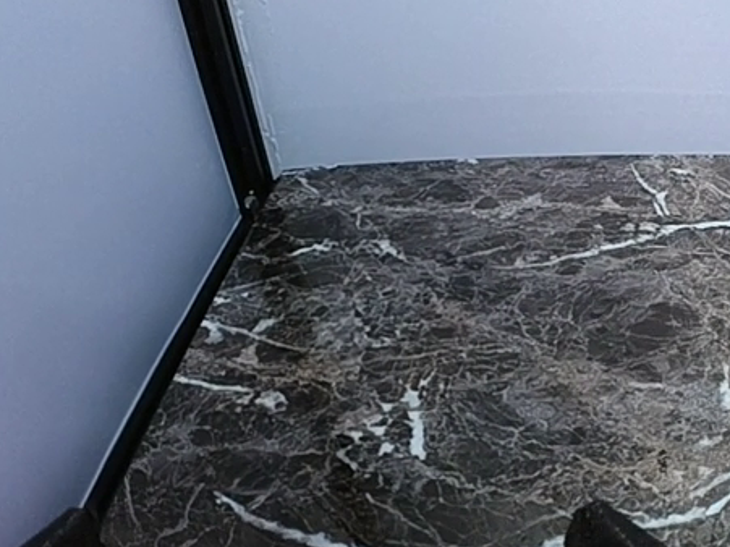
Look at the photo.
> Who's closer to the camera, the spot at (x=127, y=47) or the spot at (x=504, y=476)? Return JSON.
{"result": "spot at (x=504, y=476)"}
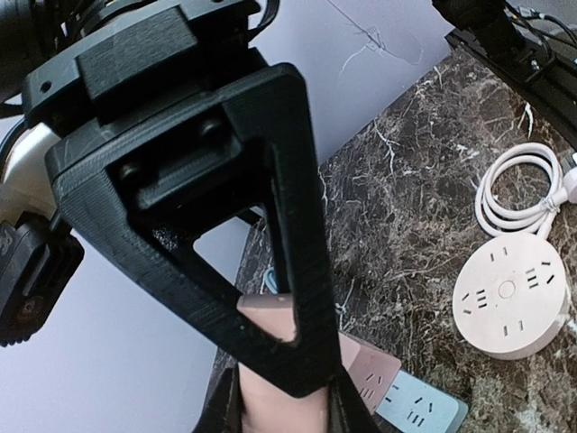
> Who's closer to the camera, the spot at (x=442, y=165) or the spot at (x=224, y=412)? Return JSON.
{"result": "spot at (x=224, y=412)"}
